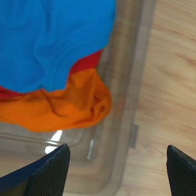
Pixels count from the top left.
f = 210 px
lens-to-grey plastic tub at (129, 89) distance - 29.0 centimeters.
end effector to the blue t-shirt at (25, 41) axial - 16.0 centimeters.
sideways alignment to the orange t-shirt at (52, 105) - 10.0 centimeters left.
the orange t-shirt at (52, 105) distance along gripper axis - 14.2 centimeters.
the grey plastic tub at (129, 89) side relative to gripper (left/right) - Right.
